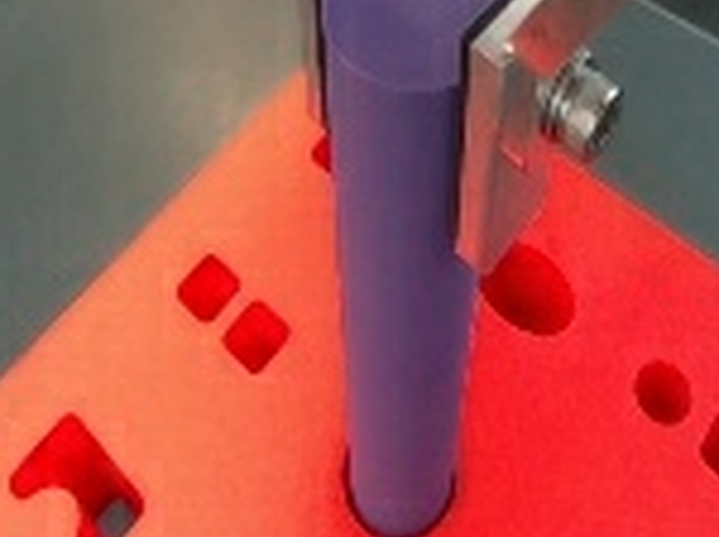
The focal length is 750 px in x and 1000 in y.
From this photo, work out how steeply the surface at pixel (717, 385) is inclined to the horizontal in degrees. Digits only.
0
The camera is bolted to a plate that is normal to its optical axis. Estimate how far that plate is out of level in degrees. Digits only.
38
